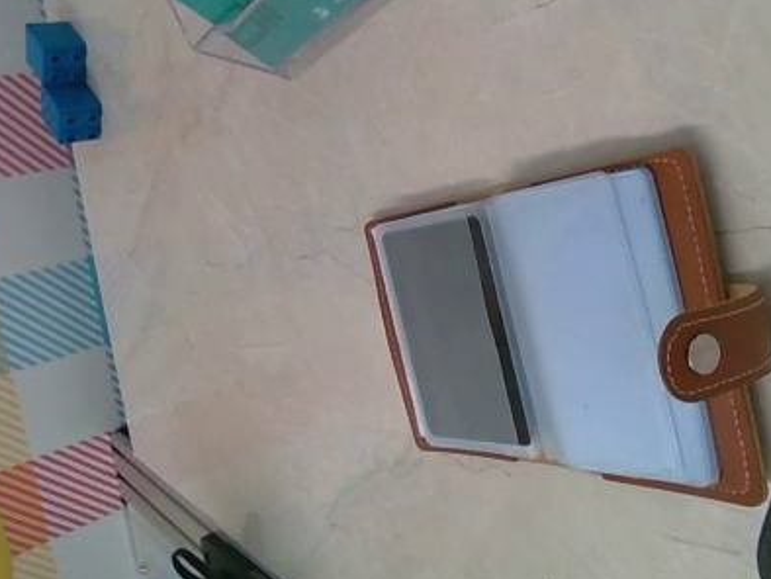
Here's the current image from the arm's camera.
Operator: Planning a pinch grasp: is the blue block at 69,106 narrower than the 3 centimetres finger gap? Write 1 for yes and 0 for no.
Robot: 0
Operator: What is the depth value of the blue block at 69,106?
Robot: Roughly 0.562 metres.
